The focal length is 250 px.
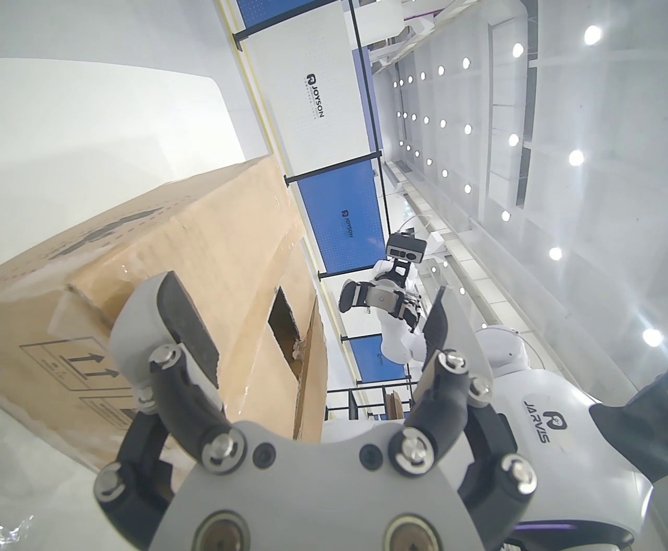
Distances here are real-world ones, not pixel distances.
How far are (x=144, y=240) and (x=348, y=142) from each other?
3014 millimetres

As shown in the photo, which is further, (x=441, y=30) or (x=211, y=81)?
(x=441, y=30)

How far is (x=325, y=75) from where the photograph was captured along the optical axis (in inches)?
93.23

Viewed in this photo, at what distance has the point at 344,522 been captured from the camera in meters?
0.046

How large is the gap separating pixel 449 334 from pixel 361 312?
3.873m

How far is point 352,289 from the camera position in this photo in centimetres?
43.6

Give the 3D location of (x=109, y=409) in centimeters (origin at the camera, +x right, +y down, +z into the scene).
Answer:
(-11.1, 6.8, 12.5)

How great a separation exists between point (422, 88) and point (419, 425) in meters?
7.618

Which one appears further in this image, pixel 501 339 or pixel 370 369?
pixel 370 369

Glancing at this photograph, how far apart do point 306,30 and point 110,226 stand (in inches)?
120.14

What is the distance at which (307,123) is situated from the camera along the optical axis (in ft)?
8.634

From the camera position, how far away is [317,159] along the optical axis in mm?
2842

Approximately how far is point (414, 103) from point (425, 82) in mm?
491

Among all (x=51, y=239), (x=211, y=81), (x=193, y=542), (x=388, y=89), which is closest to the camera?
(x=193, y=542)

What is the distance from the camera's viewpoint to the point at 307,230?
3.397 m

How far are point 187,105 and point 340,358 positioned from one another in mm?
4018

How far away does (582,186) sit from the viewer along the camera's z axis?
322.4cm

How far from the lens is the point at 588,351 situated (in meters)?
3.474

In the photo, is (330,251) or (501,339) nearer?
(501,339)

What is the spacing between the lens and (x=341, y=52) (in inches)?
88.74

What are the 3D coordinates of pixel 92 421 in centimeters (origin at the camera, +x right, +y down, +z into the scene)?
(-13.2, 8.2, 13.5)

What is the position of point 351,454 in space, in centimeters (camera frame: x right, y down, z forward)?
(0.7, 4.0, 5.5)

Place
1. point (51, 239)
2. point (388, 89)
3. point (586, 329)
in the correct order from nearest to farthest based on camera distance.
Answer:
1. point (51, 239)
2. point (586, 329)
3. point (388, 89)
